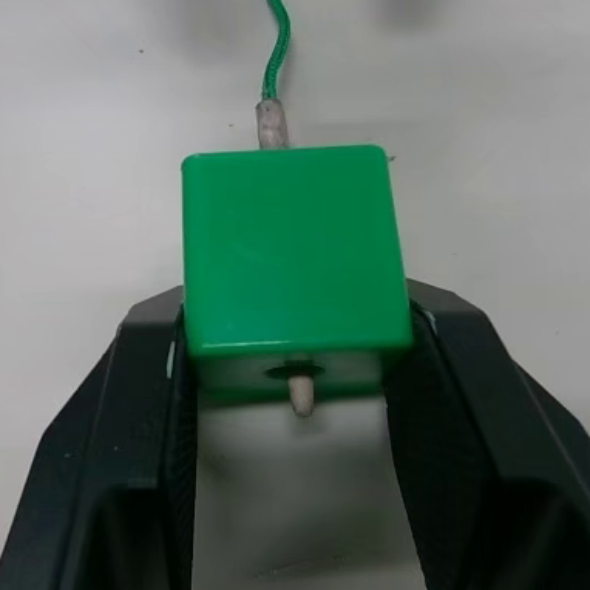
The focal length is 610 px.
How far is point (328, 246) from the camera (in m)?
0.078
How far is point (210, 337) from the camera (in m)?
0.074
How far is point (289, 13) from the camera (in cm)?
13.5
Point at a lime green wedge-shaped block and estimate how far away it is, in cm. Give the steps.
Location: (291, 237)
Opposite edges: (290, 150), (300, 373)
Span in pixels = √((300 − 290)² + (373 − 150)²) = 223 px
Real span ≈ 3.0 cm
Depth = focal length × real span ÷ span in pixels = 610 × 3.0 ÷ 223 = 8.2 cm
